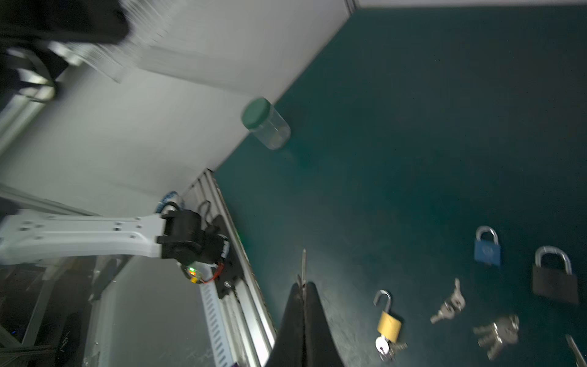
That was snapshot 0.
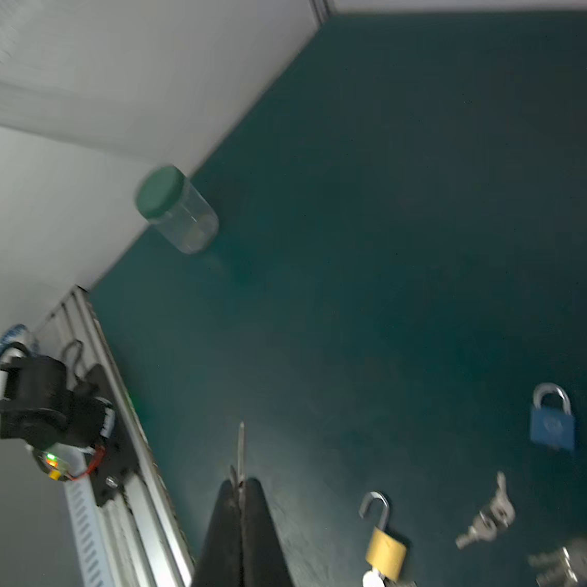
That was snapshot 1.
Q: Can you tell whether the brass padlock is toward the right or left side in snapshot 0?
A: right
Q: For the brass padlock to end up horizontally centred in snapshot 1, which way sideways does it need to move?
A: left
